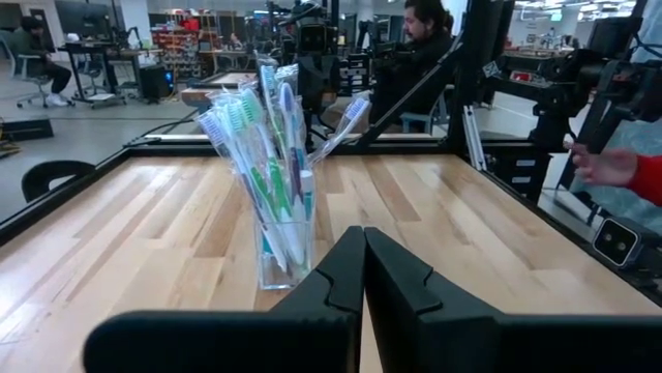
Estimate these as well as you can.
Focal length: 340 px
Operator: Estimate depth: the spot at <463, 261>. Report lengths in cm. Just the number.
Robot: 39.8
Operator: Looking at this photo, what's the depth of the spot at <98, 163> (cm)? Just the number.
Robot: 62.3
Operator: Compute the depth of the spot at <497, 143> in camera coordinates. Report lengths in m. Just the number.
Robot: 0.798
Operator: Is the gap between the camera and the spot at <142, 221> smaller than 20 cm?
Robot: No.
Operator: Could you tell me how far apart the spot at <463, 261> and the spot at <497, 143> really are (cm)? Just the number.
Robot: 50.5
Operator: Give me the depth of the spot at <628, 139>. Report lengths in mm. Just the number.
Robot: 2132
